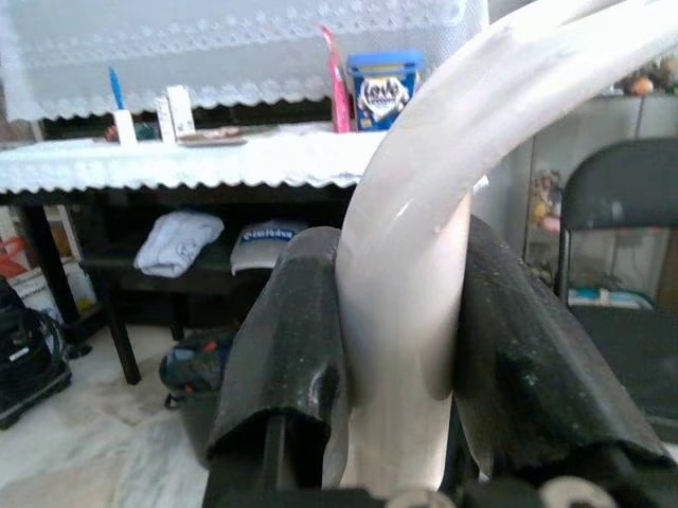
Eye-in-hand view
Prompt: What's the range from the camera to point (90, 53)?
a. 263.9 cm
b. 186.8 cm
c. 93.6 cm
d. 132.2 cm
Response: d.

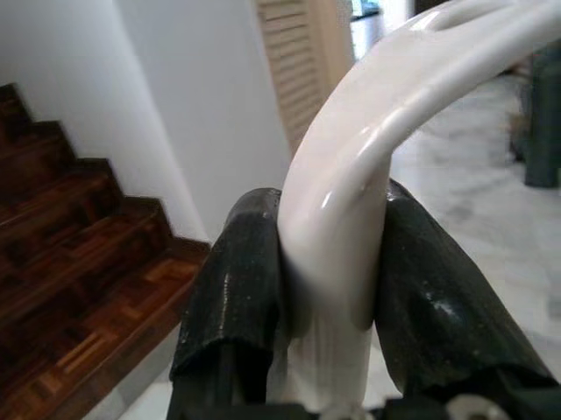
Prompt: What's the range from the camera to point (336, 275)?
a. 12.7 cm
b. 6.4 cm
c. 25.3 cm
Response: b.

